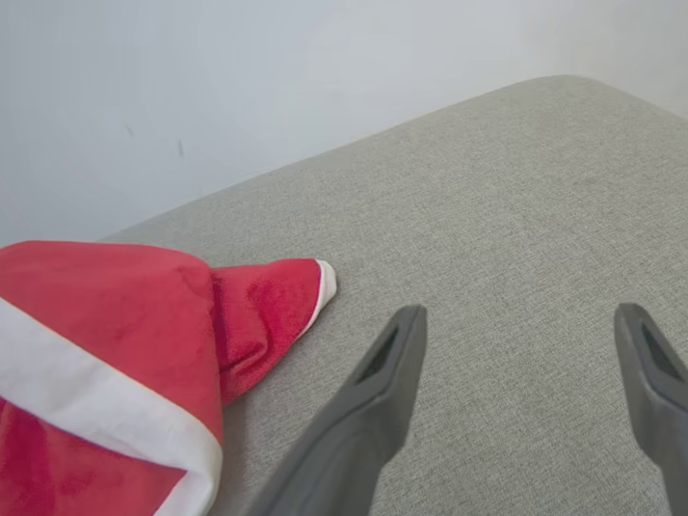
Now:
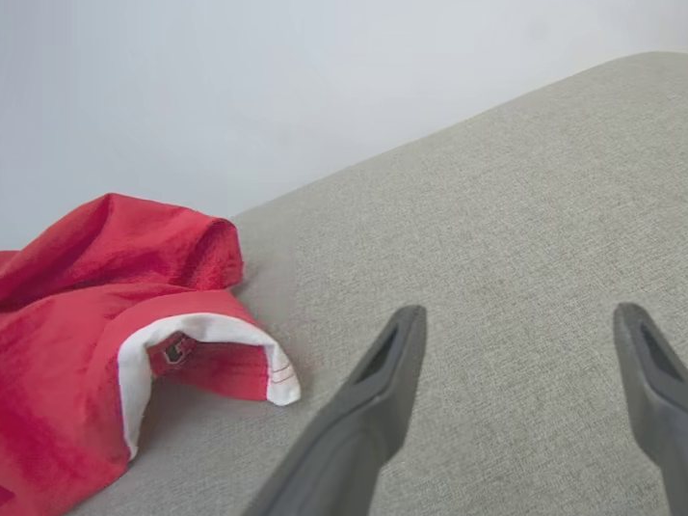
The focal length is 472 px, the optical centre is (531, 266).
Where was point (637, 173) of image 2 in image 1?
[531, 201]
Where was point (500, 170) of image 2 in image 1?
[399, 194]
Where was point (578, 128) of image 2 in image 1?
[480, 153]
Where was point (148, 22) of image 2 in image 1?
[19, 20]
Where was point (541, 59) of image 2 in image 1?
[455, 74]
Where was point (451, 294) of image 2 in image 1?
[335, 327]
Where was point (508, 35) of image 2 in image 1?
[421, 49]
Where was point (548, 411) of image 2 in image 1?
[424, 449]
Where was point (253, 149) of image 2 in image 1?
[141, 157]
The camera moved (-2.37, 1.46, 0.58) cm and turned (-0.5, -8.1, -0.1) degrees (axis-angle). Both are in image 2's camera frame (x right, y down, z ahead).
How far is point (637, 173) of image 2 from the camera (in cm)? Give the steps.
Match in image 1: (531, 201)
Lens distortion: small
With the camera's turn undone = (531, 201) rotated by (0.5, 8.1, 0.1) degrees = (598, 196)
Disparity in x = 598 - 637 = -39 px
Pixels from centre = 598 - 531 = 67 px
Depth = (focal length * move right - pixels from centre * move ahead) / disparity = (472 * (-2.37) - 67 * 0.58) / (-39) = (-1118.64 - 38.86) / (-39) = -1157.5 / (-39) = 29.7 cm
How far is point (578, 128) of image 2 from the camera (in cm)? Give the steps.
Match in image 1: (480, 153)
Lens distortion: small
With the camera's turn undone = (480, 153) rotated by (0.5, 8.1, 0.1) degrees = (547, 149)
Disparity in x = 547 - 578 = -31 px
Pixels from centre = 547 - 531 = 16 px
Depth = (focal length * move right - pixels from centre * move ahead) / disparity = (472 * (-2.37) - 16 * 0.58) / (-31) = (-1118.64 - 9.28) / (-31) = -1127.92 / (-31) = 36.4 cm
